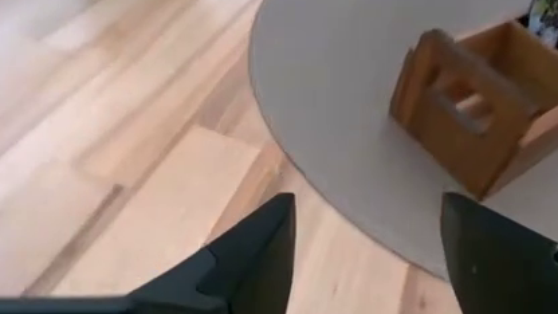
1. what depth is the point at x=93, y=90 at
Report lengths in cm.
The distance from the camera to the point at x=93, y=90 is 26.2 cm.
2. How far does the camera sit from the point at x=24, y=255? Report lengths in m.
The point at x=24, y=255 has a depth from the camera of 0.198 m.
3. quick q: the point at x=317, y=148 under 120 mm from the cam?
No
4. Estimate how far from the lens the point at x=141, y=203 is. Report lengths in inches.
The point at x=141, y=203 lies at roughly 8.5 in from the camera.
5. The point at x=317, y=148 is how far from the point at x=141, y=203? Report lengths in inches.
The Euclidean distance from the point at x=141, y=203 to the point at x=317, y=148 measures 3.7 in.
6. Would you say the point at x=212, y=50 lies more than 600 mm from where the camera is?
No
